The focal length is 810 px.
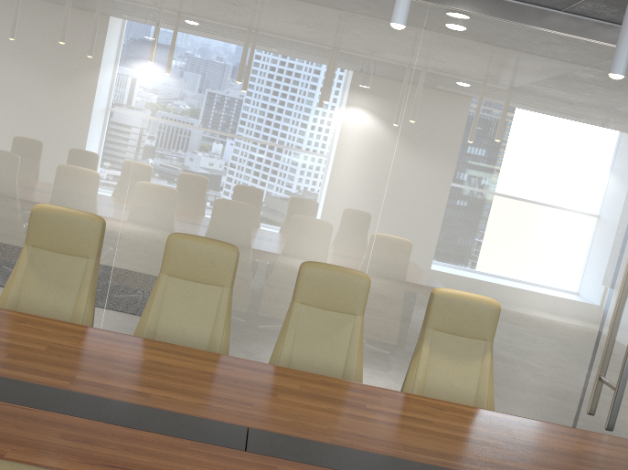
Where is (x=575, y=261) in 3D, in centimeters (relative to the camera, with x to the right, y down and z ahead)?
(211, 22, 660)

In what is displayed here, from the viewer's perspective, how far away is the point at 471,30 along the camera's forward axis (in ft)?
20.9

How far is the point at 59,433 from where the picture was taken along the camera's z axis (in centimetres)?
273

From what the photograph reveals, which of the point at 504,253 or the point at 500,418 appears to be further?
the point at 504,253

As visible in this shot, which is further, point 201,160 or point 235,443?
point 201,160

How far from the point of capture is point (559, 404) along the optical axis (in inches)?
265

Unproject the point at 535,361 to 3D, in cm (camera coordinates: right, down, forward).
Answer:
(182, 104, 668)

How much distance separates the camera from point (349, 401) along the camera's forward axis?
3882 mm

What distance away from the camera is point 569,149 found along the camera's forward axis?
21.4 ft

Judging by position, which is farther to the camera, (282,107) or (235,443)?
(282,107)

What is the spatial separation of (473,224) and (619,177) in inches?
47.8

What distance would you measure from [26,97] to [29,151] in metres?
0.42

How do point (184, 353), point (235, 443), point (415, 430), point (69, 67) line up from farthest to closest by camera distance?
point (69, 67) > point (184, 353) > point (415, 430) > point (235, 443)

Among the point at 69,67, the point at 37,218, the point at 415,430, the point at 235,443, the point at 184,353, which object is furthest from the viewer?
the point at 69,67

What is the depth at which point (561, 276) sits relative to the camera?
21.7 feet

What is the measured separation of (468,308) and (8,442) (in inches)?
118

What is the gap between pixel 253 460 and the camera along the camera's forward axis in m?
2.88

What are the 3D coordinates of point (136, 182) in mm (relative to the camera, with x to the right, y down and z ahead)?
(-1403, -412, 6394)

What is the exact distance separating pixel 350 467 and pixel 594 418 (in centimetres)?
442

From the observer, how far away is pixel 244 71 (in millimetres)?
6339

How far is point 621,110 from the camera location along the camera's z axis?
256 inches

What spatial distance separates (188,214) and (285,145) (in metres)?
0.95

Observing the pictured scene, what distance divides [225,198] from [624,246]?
324 cm
